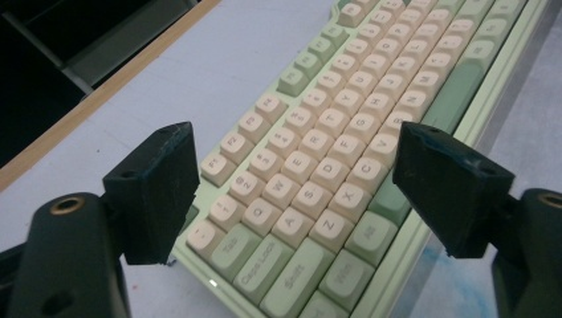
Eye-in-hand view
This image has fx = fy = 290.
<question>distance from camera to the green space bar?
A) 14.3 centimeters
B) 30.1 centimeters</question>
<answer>A</answer>
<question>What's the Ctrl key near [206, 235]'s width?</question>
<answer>1.9 centimeters.</answer>
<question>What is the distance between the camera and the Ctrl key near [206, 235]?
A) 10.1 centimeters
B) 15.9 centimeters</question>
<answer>B</answer>
